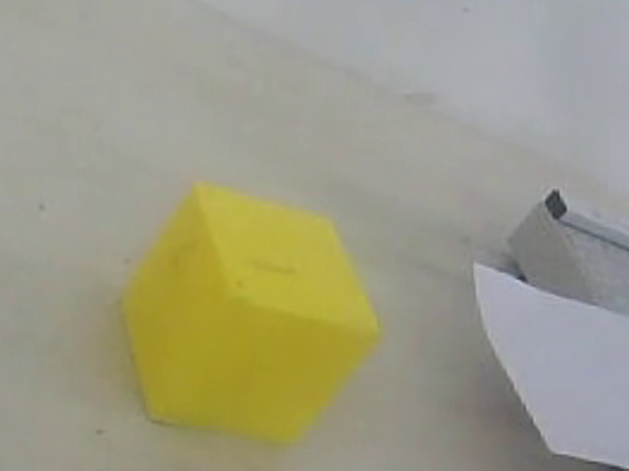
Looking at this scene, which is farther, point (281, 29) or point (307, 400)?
point (281, 29)

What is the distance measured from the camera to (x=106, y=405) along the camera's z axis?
1.256 feet

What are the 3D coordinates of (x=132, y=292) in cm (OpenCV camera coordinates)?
(-6.7, 2.1, 41.9)

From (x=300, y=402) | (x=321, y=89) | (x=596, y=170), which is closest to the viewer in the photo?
(x=300, y=402)

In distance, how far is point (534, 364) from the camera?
0.498 metres

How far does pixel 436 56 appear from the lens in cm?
73.8

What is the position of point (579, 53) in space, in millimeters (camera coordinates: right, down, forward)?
(165, -113, 753)

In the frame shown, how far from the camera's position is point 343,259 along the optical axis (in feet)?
1.365

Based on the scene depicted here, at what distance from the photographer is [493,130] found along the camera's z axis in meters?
0.782

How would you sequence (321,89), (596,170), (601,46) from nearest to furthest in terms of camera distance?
(321,89) → (601,46) → (596,170)

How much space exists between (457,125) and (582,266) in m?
0.187

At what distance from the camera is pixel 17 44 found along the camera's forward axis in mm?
535

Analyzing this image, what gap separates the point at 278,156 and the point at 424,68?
183 mm

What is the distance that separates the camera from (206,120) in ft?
1.906

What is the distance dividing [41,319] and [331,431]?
0.120m

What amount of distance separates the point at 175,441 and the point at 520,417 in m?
0.195

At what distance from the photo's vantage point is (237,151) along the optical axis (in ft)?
1.876

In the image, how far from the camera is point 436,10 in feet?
2.355

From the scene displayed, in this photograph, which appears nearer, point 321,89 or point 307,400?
point 307,400

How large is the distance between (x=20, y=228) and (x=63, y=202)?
1.25 inches

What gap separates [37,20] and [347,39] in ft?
0.728

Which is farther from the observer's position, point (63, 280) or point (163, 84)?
point (163, 84)

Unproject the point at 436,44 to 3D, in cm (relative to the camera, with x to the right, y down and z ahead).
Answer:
(7.4, -11.7, 73.3)
